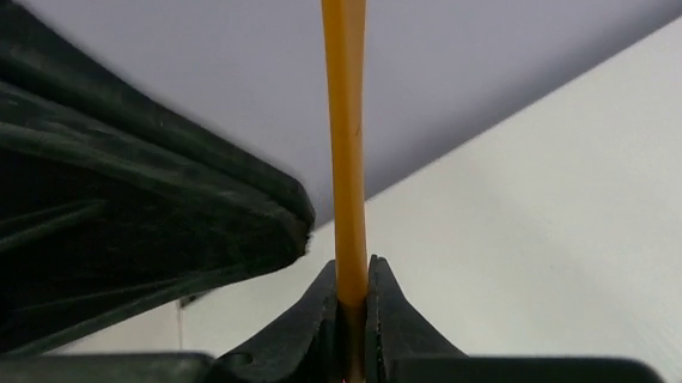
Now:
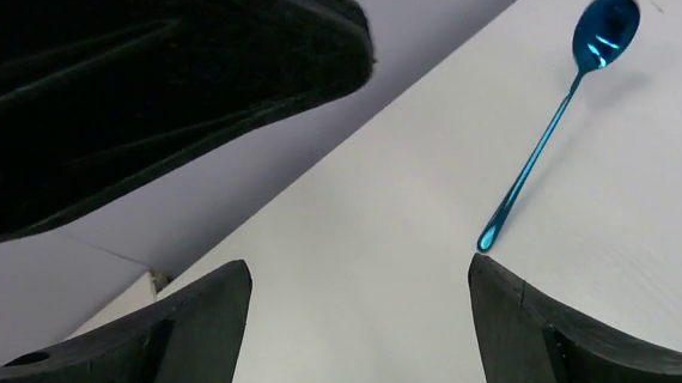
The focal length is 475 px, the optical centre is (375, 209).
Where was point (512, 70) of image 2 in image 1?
[562, 151]
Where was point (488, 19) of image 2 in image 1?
[540, 96]
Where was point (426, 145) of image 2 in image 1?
[471, 210]
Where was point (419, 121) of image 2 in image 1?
[466, 185]
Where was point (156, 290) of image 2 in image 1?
[182, 306]
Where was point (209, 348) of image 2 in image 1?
on the gripper
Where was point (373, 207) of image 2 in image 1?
[413, 262]
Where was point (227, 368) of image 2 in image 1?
on the gripper
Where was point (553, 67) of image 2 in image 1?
[602, 156]
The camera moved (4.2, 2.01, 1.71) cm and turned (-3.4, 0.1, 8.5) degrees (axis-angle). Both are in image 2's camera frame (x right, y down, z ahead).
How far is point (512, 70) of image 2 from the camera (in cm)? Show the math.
Match in image 1: (562, 151)
Lens distortion: small
Without the rotation = (562, 151) rotated by (3.4, -0.1, -8.5) degrees = (550, 95)
Parallax in x = 550 - 512 = 38 px
Pixels from centre = 550 - 375 = 175 px
Depth = (focal length × move right - pixels from centre × move ahead) / parallax = (475 × 4.2 - 175 × 1.71) / 38 = (1995 - 299.25) / 38 = 1695.75 / 38 = 44.6 cm
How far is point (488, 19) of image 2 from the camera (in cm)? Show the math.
Match in image 1: (540, 96)
Lens distortion: small
Without the rotation = (540, 96) rotated by (3.4, -0.1, -8.5) degrees = (521, 42)
Parallax in x = 521 - 488 = 33 px
Pixels from centre = 521 - 375 = 146 px
Depth = (focal length × move right - pixels from centre × move ahead) / parallax = (475 × 4.2 - 146 × 1.71) / 33 = (1995 - 249.66) / 33 = 1745.34 / 33 = 52.9 cm
